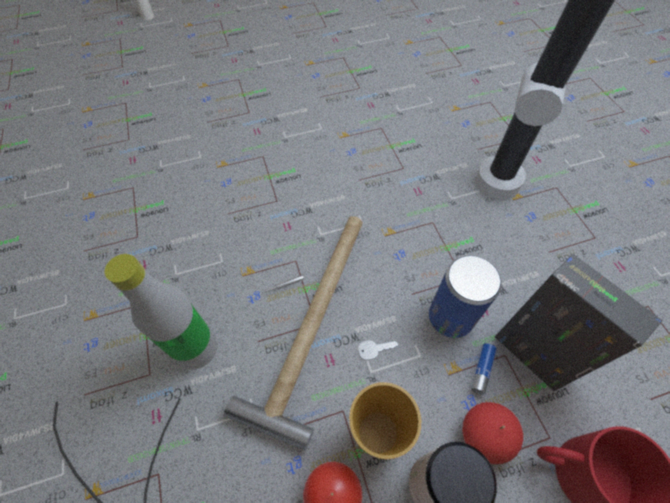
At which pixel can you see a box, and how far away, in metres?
(575, 325), 0.438 metres

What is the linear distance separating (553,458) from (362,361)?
0.815 ft

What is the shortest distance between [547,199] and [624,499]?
43.9 centimetres

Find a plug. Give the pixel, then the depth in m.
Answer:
(286,283), 0.620 m

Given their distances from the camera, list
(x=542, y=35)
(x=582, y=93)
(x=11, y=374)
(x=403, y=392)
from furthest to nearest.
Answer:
(x=542, y=35) > (x=582, y=93) > (x=11, y=374) > (x=403, y=392)

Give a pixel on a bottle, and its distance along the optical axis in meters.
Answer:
[163, 313], 0.435 meters

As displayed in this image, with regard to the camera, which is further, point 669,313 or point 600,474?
point 669,313

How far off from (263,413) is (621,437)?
413 millimetres

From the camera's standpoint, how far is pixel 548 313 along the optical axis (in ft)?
1.52

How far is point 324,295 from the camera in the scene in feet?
1.94

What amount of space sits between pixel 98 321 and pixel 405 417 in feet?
1.48

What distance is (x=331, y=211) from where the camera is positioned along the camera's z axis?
698mm

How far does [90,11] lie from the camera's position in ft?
3.36

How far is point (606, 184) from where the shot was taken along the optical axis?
72.1 centimetres

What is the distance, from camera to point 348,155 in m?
0.76

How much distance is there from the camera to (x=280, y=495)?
1.595ft

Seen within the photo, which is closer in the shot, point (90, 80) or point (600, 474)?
point (600, 474)

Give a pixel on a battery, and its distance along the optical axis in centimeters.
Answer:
[483, 369], 54.1 centimeters

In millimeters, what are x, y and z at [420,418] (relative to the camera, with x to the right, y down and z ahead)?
(88, 173, 430)

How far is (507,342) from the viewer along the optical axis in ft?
1.84

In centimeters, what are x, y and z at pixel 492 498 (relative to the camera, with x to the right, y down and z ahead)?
(14.3, 22.4, 37.7)
